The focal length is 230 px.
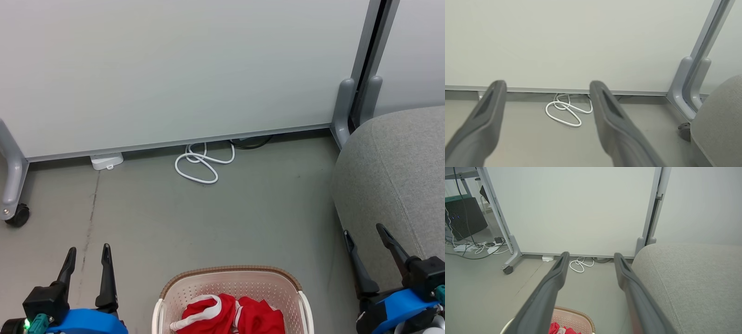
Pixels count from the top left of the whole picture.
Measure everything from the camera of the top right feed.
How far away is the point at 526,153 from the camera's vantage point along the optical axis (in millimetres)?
658

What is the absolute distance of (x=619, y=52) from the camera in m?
0.80

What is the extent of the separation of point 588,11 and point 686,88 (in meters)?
0.52

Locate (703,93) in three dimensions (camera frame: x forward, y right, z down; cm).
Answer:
(99.9, 44.6, 3.7)

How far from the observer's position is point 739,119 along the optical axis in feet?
1.81

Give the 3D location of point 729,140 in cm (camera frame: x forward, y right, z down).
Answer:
(57.1, 30.9, 13.1)

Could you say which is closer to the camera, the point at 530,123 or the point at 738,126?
the point at 738,126

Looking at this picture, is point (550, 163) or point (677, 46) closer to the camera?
point (550, 163)

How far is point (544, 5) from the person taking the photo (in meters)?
0.65

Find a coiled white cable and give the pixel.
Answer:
[568, 110]

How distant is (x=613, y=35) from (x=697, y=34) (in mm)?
297

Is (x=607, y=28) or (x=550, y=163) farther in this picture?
(x=607, y=28)

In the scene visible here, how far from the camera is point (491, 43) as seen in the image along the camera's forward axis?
2.201ft

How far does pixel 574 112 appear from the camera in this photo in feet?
2.80

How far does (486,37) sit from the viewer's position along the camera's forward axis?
0.66 meters

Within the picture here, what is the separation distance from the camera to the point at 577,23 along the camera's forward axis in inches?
27.58

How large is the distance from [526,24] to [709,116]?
0.57m

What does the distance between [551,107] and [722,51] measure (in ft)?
2.17
